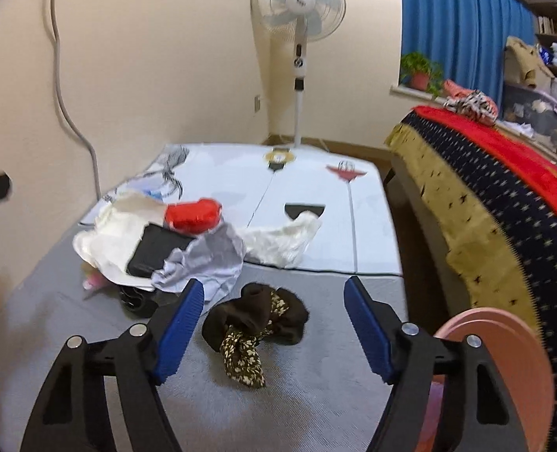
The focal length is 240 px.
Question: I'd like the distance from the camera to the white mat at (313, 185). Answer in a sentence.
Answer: From the look of it, the white mat at (313, 185) is 15.3 in from the camera.

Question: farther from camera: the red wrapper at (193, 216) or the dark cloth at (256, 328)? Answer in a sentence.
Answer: Comparing the red wrapper at (193, 216) with the dark cloth at (256, 328), the object at greater depth is the red wrapper.

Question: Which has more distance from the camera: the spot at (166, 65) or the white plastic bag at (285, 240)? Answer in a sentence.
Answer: Of the white plastic bag at (285, 240) and the spot at (166, 65), the more remote from the camera is the spot at (166, 65).

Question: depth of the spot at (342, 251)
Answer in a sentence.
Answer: The spot at (342, 251) is at a depth of 10.5 in.

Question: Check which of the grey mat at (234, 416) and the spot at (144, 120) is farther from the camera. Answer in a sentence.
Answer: Measured from the camera, the farther of the grey mat at (234, 416) and the spot at (144, 120) is the spot at (144, 120).

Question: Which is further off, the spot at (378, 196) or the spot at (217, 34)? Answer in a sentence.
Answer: Between the spot at (217, 34) and the spot at (378, 196), the one that lies farther from the camera is the spot at (217, 34).

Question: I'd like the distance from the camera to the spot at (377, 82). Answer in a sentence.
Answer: Relative to the camera, the spot at (377, 82) sits at a depth of 45.4 in.

